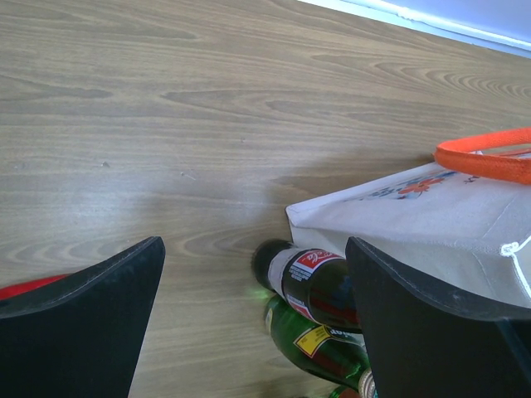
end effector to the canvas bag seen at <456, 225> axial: 0.039 meters
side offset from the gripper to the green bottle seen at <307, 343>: 0.042 meters right
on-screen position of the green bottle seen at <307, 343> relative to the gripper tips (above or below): below
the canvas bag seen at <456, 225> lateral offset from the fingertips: 0.127 meters right
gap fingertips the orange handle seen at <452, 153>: 0.220 meters
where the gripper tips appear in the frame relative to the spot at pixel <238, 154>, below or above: below
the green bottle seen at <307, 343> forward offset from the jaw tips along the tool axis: 0.008 meters
